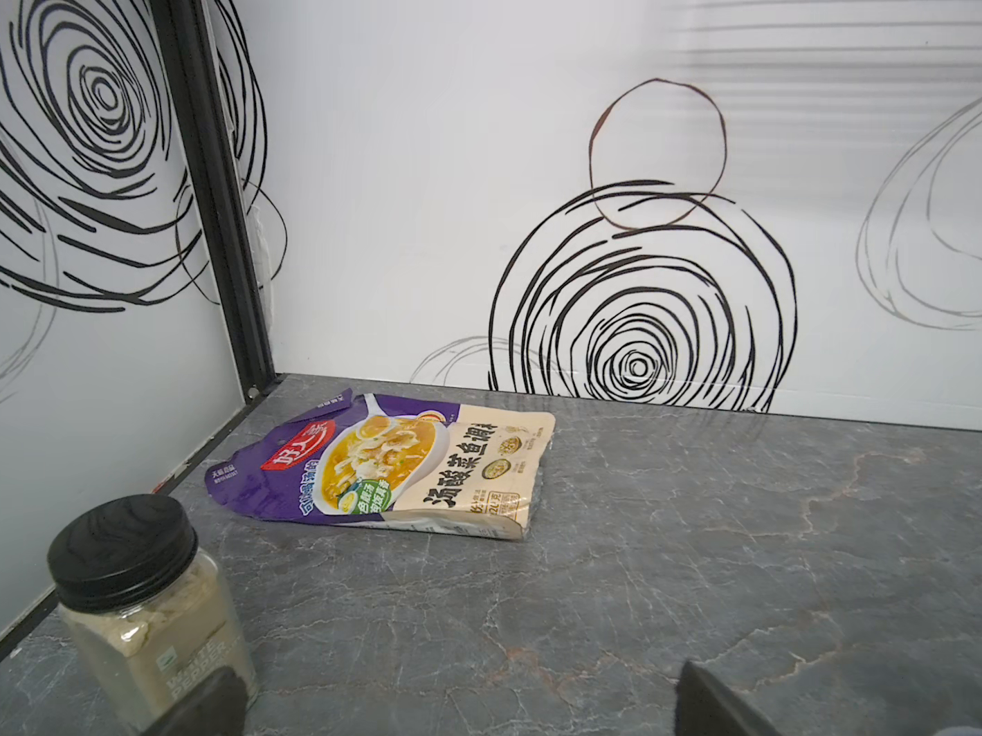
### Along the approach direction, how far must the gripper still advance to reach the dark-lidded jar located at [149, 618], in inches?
2.1 in.

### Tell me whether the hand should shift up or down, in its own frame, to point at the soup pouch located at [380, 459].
Down.

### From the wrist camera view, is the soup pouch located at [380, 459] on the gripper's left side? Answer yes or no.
Yes.

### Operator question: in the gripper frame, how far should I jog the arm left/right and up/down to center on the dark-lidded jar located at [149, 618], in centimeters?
10.9 cm left and 4.3 cm down.

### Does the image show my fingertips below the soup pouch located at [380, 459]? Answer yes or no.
Yes.

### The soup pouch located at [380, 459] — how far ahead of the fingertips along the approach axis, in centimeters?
23.7 cm.

